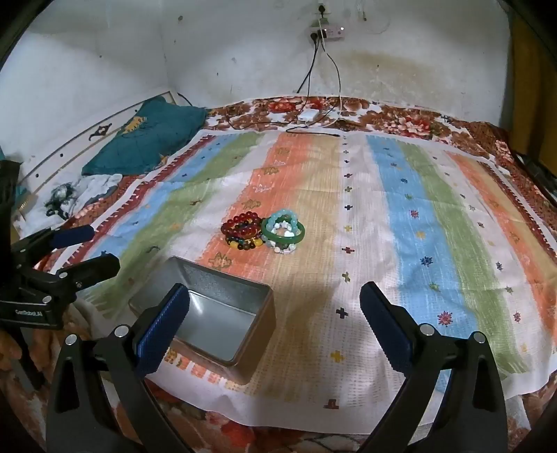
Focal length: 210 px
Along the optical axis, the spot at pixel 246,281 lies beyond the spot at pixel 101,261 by 4.2 inches.
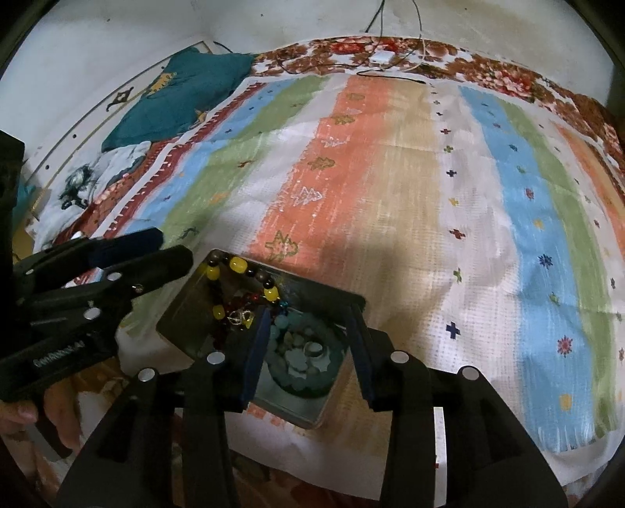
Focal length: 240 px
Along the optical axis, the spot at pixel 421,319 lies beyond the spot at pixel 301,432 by 1.3 inches.
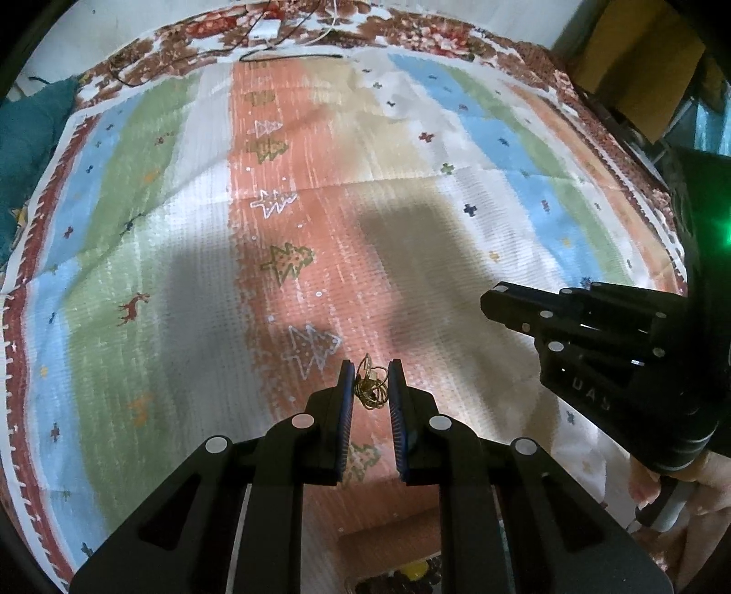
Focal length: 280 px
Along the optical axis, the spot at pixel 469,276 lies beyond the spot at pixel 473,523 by 7.8 inches.
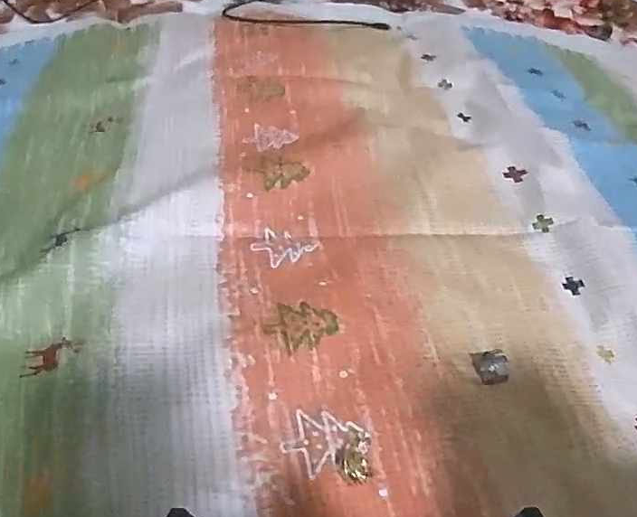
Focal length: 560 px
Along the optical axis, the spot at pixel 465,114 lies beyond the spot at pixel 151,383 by 9.4 inches.
